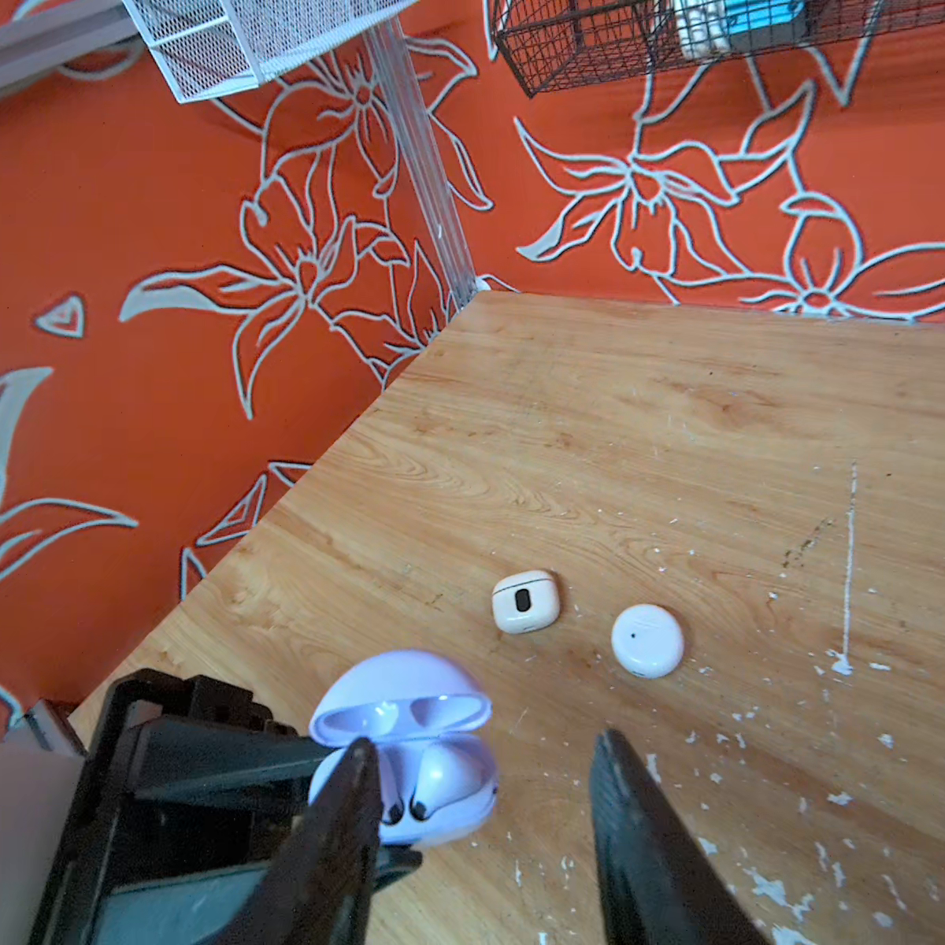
(1) Find the left/right offset of the round white case near [648, 640] relative to the tips of the gripper. (Unit: cm) Roughly is fine. Count right as positive.
Solution: 12
(2) I'm aiming for the cream case near [526, 601]: left or right from here?
Solution: right
(3) If I want the jaws centered on the lavender charging case near [453, 817] vertically in the wrist view, how far up or down do I go in cm? Roughly is fine. Positive means down.
Solution: 5
(4) What's the distance from my viewpoint to the round white case near [648, 640] in cm? Roughly is fine.
Solution: 37
(5) How far away along the pointing direction is the cream case near [526, 601] from the gripper fingertips in cm? Roughly is fine.
Solution: 26
